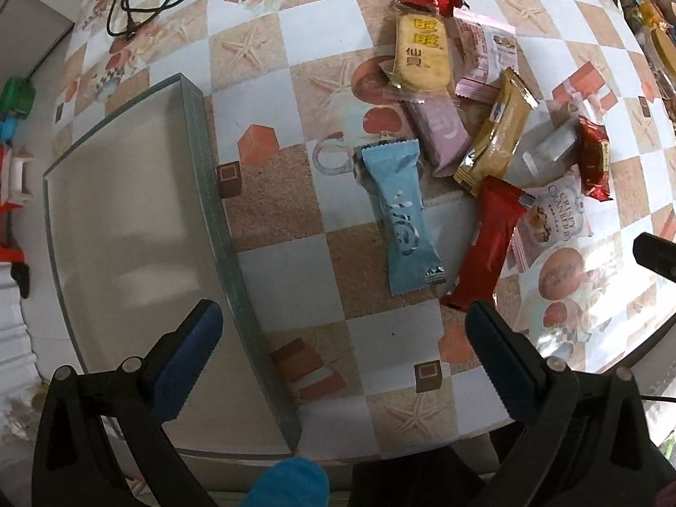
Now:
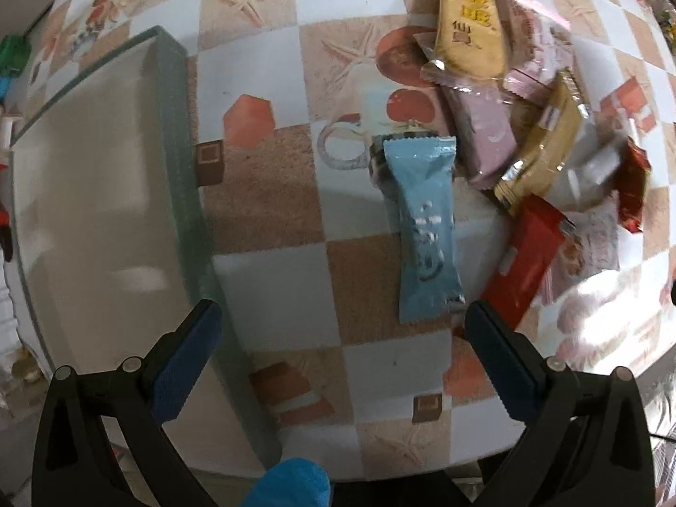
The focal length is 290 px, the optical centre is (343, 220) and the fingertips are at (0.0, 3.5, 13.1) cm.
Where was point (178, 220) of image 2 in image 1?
[209, 228]
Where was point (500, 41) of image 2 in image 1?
[447, 57]
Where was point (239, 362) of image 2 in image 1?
[261, 343]
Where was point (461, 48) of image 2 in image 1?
[413, 69]
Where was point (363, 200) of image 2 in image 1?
[351, 197]
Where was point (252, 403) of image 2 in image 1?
[275, 381]
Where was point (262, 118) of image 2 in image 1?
[268, 141]
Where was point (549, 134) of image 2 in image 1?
[497, 125]
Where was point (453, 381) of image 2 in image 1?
[448, 348]
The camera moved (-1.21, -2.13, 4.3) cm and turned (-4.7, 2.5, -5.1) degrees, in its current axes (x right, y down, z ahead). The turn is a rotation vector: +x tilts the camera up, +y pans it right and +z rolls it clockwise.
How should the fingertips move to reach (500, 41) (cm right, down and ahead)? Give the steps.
Same point in image 1: (447, 57)
Lens distortion: too large to triangulate
Depth ≈ 13.1 cm
Right of the camera ≈ 9.4 cm
Down from the camera ≈ -10.7 cm
Offset = (right, down, depth) - fingertips = (9.4, -10.7, 13.1) - (0.0, 3.5, 13.1) = (9.4, -14.2, 0.0) cm
Between the fingers? no
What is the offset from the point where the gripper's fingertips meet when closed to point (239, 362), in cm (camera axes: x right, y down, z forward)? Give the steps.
Same point in image 1: (261, 343)
Lens distortion: too large to triangulate
Depth ≈ 16.1 cm
Right of the camera ≈ -6.7 cm
Down from the camera ≈ 9.1 cm
Offset = (right, down, depth) - fingertips = (-6.7, 9.1, 16.1) - (0.0, 3.5, 13.1) = (-6.7, 5.6, 3.0) cm
Between the fingers? no
